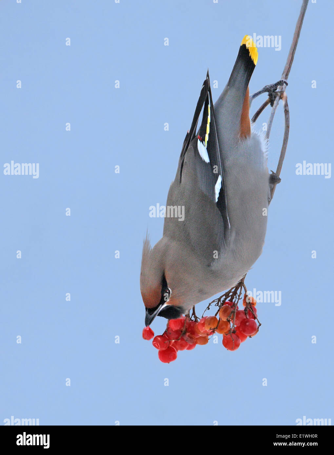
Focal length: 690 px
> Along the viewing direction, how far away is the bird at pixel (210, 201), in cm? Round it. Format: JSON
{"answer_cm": 43}
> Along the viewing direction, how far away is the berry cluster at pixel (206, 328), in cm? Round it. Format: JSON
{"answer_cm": 40}
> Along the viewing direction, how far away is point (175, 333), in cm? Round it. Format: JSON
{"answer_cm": 42}
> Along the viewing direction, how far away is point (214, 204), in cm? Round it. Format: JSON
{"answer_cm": 43}
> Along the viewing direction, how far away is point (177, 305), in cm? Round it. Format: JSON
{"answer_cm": 41}
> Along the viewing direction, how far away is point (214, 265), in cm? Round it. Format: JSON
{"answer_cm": 42}
